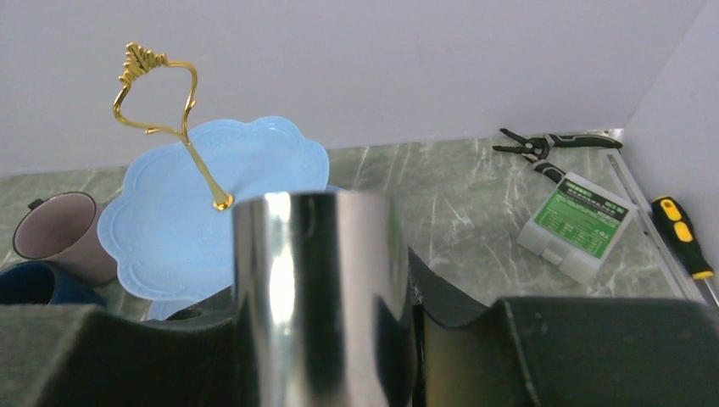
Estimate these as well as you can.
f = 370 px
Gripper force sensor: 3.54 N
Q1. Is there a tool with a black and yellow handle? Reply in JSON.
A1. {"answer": "yes"}

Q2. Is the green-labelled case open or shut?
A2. Shut

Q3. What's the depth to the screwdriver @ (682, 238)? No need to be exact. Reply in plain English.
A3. The screwdriver @ (682, 238) sits about 43 cm away.

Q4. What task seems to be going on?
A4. Moving a shiny metal cylinder

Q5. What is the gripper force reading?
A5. The gripper force reading is 3.54 N.

